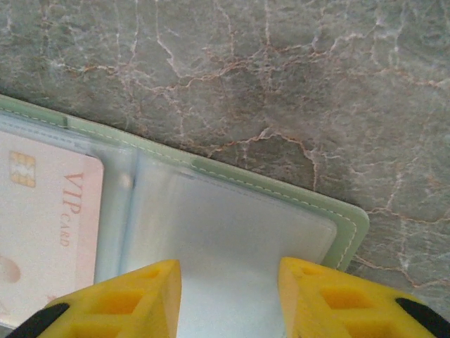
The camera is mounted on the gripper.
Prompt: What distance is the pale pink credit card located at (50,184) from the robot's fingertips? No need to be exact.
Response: The gap is 7 cm.

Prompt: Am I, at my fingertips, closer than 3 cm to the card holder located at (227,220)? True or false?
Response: true

